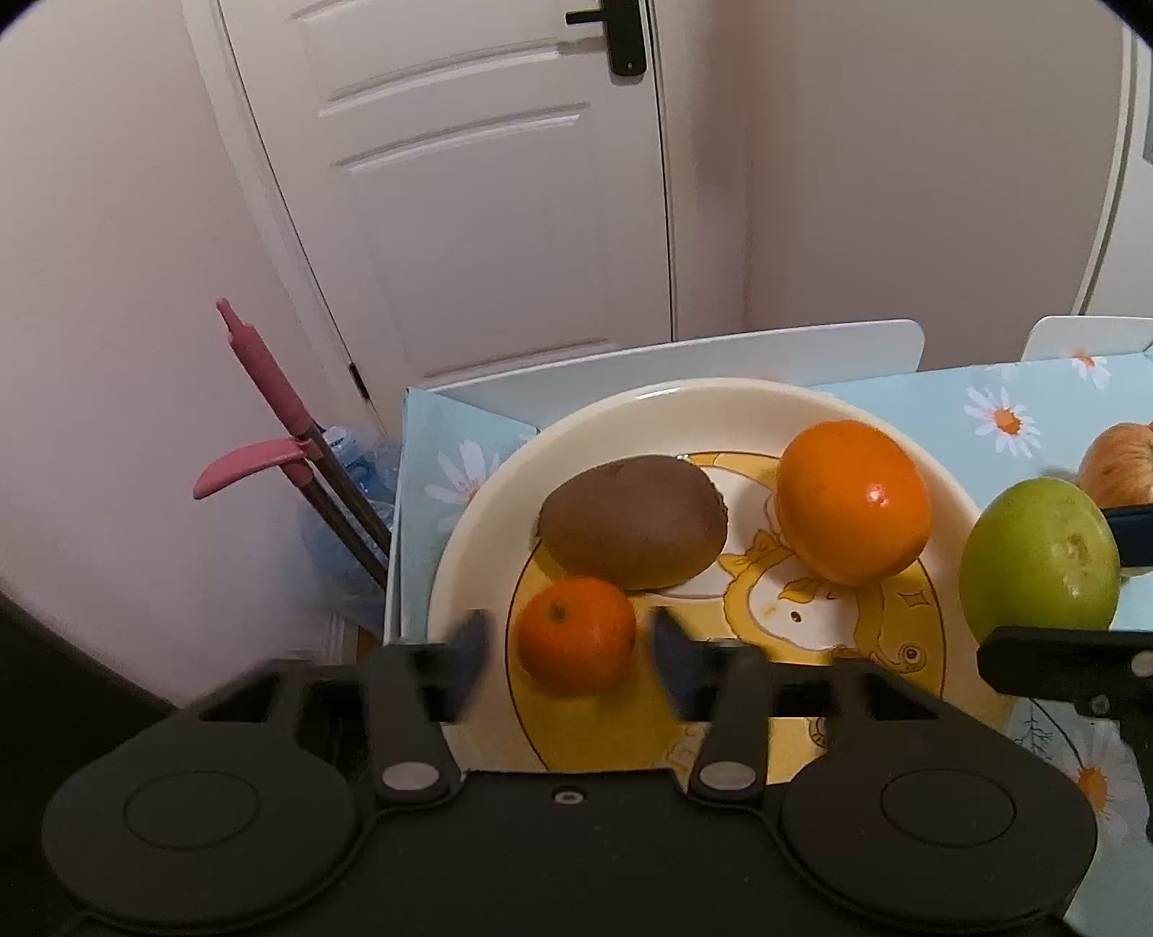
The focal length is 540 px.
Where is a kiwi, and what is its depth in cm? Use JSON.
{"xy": [642, 522], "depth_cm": 17.6}
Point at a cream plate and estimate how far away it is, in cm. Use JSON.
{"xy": [758, 593], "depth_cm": 18.7}
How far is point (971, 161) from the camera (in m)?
0.371
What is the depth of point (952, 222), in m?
0.447
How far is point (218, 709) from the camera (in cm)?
7.1
